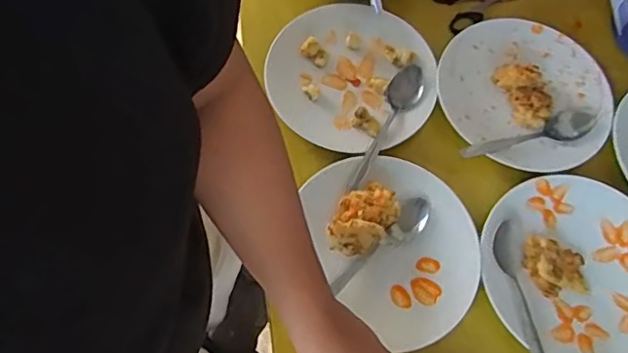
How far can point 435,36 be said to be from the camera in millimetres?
738

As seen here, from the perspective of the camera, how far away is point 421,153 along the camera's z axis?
2.128 ft

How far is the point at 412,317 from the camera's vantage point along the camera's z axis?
59.6 centimetres

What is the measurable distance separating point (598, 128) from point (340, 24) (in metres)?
0.32

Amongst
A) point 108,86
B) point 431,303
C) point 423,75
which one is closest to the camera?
point 108,86

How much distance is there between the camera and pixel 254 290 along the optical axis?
1438 mm

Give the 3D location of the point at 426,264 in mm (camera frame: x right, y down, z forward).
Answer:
(117, 92, 618)

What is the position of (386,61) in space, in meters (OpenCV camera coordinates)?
(0.088, -0.141, 0.698)

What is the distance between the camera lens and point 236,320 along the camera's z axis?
4.531 feet

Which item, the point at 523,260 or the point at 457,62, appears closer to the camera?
the point at 523,260

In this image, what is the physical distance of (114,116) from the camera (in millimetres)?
305

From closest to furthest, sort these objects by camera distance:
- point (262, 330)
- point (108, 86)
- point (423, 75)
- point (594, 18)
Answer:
point (108, 86), point (423, 75), point (594, 18), point (262, 330)

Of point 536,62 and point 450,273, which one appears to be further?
point 536,62

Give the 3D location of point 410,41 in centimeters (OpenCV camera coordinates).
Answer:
(11.6, -16.5, 69.7)

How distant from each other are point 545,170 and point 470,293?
0.17 m

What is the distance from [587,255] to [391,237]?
0.21 metres

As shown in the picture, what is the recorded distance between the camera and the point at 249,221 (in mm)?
454

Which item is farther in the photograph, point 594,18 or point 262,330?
point 262,330

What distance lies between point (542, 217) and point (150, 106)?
485mm

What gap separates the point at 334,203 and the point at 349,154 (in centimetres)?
6.2

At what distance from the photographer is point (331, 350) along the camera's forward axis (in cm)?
47.7

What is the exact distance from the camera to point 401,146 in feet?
2.13

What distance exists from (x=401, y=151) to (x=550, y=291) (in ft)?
0.68
